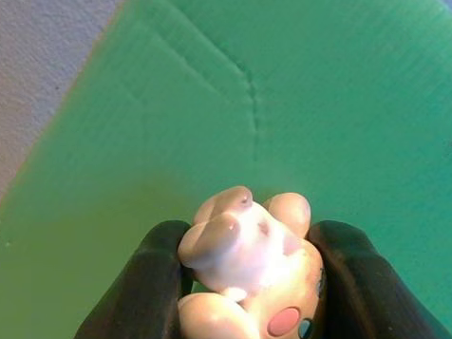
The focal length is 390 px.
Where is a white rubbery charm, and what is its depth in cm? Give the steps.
Location: (246, 249)
Opposite edges: (203, 284), (323, 284)
Apparent size = 323 - 203 = 120 px
Actual size ≈ 2.5 cm
Depth = focal length * actual size / apparent size = 390 * 2.5 / 120 = 8.1 cm
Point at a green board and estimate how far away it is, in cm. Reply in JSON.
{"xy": [330, 90], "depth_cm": 9.3}
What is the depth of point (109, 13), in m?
0.10
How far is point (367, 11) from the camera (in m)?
0.09
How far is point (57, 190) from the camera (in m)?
0.12
